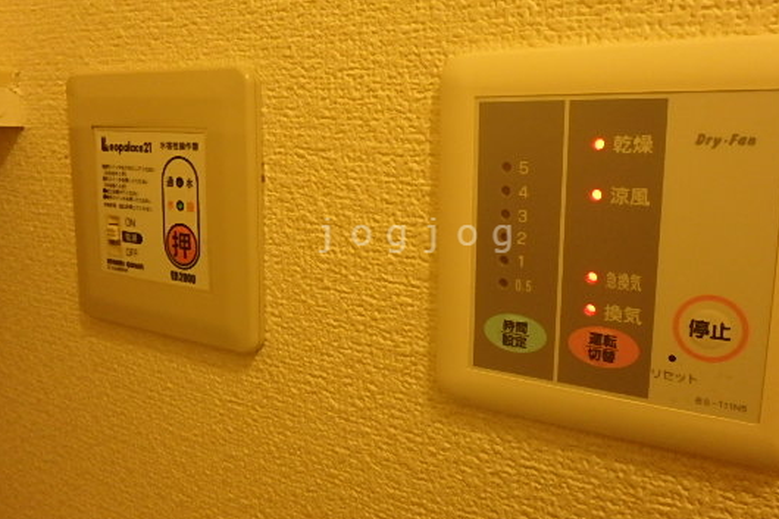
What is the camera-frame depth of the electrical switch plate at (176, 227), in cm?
26.7
